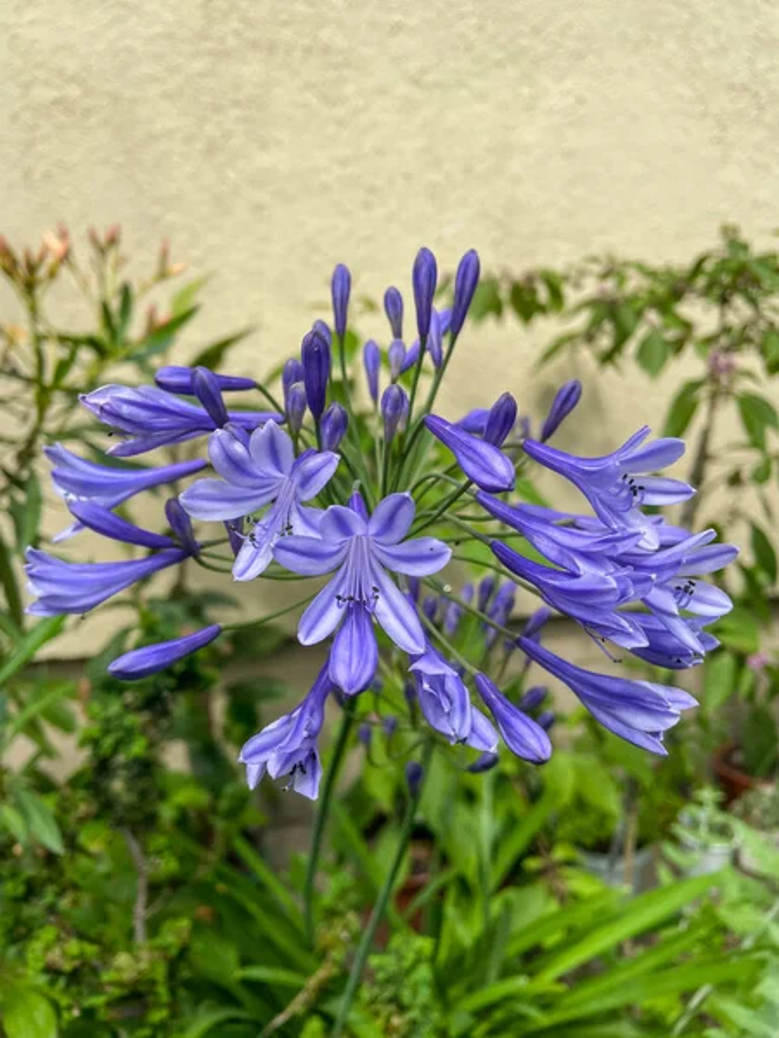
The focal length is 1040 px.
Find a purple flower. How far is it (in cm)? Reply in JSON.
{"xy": [362, 583], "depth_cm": 27.2}
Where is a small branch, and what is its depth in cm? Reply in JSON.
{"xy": [141, 886], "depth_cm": 41.8}
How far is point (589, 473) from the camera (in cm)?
28.4
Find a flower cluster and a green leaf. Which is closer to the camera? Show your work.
Flower cluster: pixel (397, 535), depth ~ 26.2 cm
Green leaf: pixel (627, 924), depth ~ 43.5 cm
Compare the depths: 26.2 < 43.5
Closer: flower cluster
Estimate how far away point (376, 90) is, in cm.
58.0
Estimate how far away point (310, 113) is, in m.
0.580
